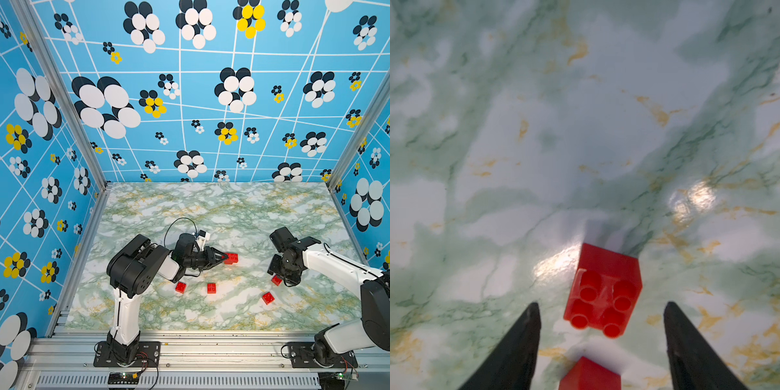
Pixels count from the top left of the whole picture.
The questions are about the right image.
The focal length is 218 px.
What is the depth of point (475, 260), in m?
0.122
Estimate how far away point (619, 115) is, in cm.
9.5
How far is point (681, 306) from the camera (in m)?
0.125
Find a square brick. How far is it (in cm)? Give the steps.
Position in the image: (605, 290)
Opposite edges: (572, 283), (637, 301)
Size in the image = √((637 - 572)² + (301 - 283)²) = 67 px
Actual size ≈ 3.0 cm
Distance = focal length × actual size / size in the image = 218 × 3.0 / 67 = 9.8 cm
